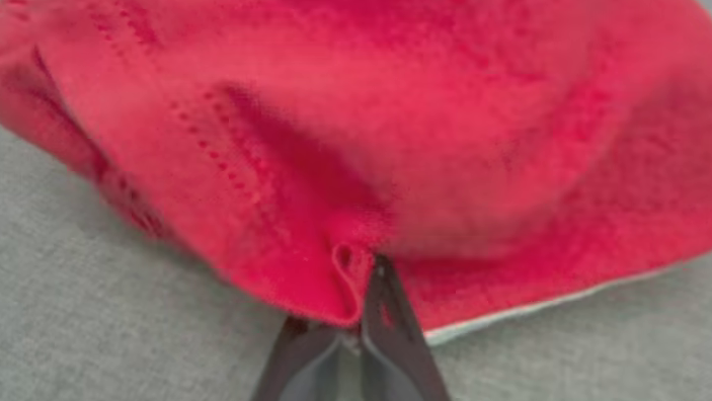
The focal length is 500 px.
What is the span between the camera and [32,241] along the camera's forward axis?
130 mm

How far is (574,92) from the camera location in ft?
0.314

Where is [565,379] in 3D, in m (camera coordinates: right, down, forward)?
(0.046, 0.039, 0.105)

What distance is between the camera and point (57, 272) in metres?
0.124

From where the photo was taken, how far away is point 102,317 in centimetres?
11.5

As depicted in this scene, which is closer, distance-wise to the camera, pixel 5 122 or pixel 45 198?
pixel 5 122

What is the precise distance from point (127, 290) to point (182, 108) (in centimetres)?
5.7

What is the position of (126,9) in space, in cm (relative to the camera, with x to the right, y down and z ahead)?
(-4.4, -3.6, 9.7)

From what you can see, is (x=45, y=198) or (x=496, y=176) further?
(x=45, y=198)

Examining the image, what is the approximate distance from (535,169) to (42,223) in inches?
4.99

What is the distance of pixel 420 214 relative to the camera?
89 mm

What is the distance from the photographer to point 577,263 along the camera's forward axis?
103mm

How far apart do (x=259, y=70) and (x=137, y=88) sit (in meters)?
0.022

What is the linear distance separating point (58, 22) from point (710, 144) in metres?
0.132

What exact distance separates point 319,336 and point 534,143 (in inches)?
2.06

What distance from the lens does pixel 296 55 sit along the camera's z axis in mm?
95

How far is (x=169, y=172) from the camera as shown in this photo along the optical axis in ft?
0.282

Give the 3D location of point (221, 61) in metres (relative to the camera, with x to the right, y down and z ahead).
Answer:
(-0.025, -0.025, 0.093)

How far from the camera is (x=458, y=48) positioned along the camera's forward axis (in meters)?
0.094

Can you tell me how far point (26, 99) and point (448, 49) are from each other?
0.274 ft
